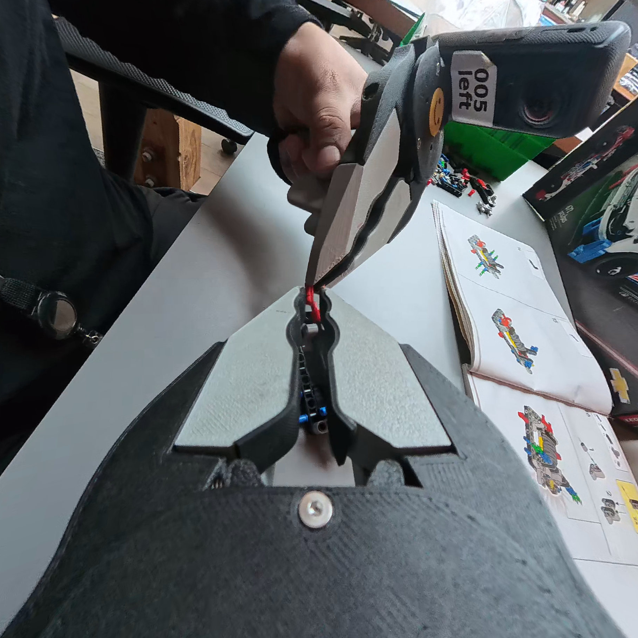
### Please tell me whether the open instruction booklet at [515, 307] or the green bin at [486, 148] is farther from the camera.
green bin

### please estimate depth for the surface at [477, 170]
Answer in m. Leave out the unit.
0.52

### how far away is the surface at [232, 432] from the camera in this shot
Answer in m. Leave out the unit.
0.07

